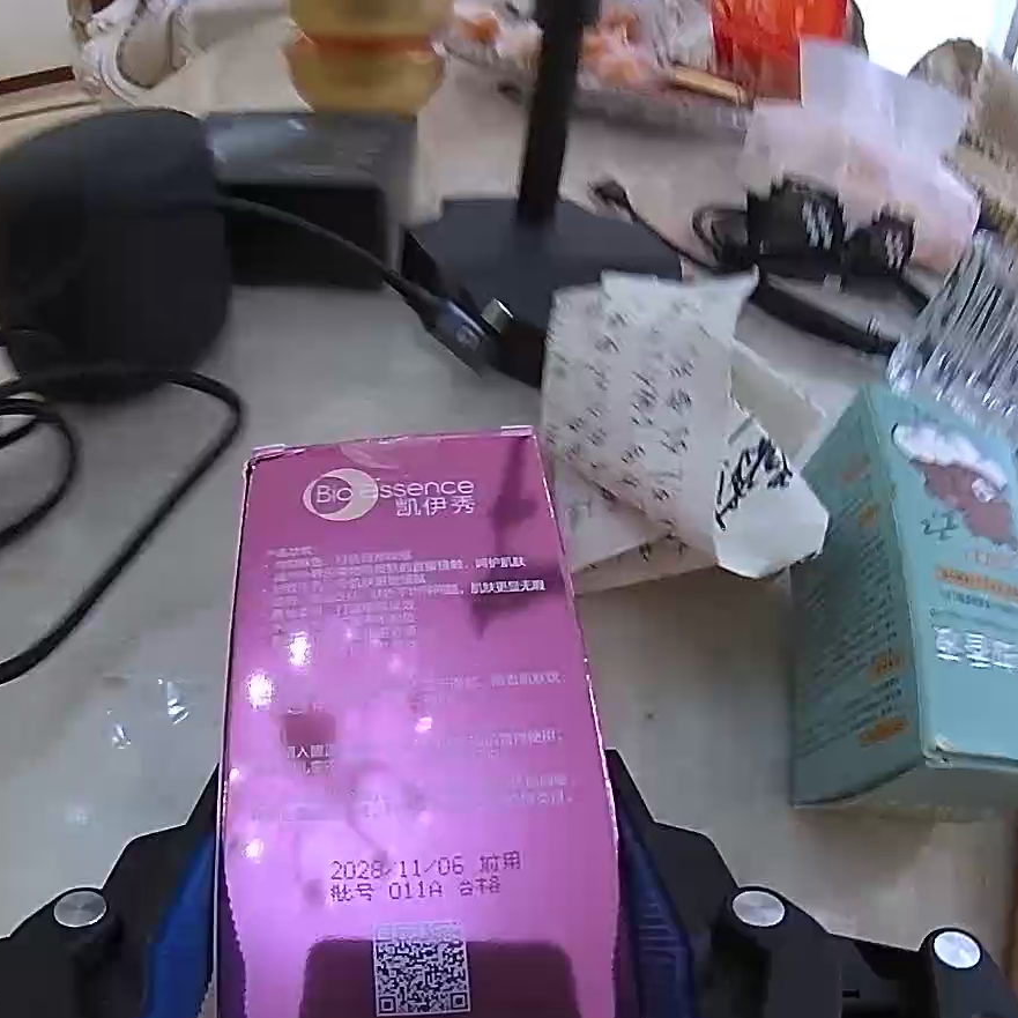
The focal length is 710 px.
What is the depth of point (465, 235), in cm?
22.6
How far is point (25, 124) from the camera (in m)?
1.847
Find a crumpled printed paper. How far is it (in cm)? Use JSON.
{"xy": [661, 431], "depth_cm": 13.5}
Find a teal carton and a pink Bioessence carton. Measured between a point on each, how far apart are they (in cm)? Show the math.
Teal carton: at (927, 604), depth ~ 10.3 cm
Pink Bioessence carton: at (418, 732), depth ~ 10.5 cm
Difference in the image plane ~ 9.2 cm
Depth difference = 10.5 - 10.3 = 0.2 cm
Distance = sqrt(difference in the image plane**2 + depth difference**2) = sqrt(9.2**2 + 0.2**2) = 9.2 cm
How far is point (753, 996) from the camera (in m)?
0.064
